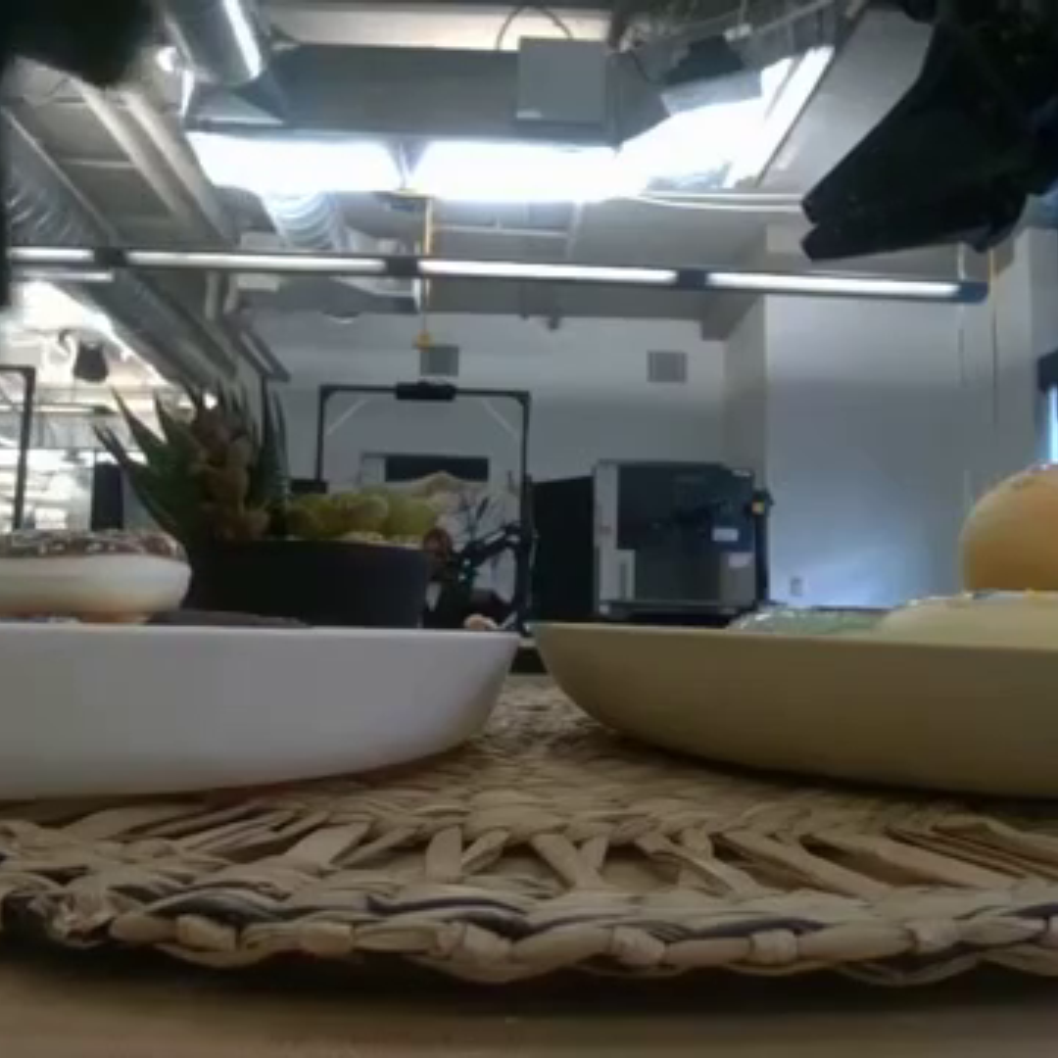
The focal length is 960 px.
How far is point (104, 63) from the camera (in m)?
0.308
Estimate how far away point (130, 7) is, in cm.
28.6
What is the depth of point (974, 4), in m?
0.378
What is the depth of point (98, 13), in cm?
28.7
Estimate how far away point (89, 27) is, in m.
0.293
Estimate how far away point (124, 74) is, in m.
0.311
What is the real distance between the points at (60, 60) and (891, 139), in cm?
28.8
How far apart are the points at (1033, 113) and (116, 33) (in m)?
0.302
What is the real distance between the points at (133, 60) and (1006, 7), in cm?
30.8
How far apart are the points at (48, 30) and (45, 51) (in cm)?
1.0
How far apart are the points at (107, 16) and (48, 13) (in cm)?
1.7
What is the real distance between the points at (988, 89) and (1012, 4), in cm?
5.2
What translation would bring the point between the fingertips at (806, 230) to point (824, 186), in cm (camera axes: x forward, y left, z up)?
-2.8, 0.2, 0.8
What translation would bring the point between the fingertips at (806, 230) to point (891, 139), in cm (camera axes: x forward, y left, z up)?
-4.1, -1.9, 2.1
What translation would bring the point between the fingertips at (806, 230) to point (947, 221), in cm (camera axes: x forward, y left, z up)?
0.9, -6.2, 0.7
